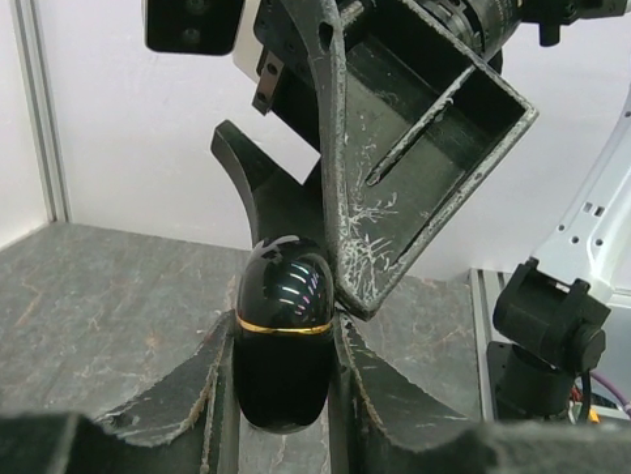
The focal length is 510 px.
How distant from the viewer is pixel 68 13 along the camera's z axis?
785 millimetres

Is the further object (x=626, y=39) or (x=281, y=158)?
(x=281, y=158)

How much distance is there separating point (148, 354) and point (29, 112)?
0.52m

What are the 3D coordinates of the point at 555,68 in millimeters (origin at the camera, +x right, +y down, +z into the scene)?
(309, -217, 678)

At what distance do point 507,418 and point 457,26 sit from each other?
393 millimetres

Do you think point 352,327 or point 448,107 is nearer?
point 352,327

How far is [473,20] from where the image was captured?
0.23m

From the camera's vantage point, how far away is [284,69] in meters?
0.22

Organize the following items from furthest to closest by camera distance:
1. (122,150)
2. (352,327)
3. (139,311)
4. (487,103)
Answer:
(122,150), (139,311), (487,103), (352,327)

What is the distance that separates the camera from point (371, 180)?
14.6cm

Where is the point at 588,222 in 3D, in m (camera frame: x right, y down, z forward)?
(0.232, -0.012, 0.443)

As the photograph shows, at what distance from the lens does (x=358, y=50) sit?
0.536 ft

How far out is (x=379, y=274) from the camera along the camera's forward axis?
0.14m

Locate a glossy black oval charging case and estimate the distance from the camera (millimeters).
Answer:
(285, 336), 104 millimeters

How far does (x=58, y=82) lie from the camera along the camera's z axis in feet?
2.73

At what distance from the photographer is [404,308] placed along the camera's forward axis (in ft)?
2.24

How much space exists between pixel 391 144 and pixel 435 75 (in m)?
0.03

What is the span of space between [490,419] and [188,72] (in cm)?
62.7
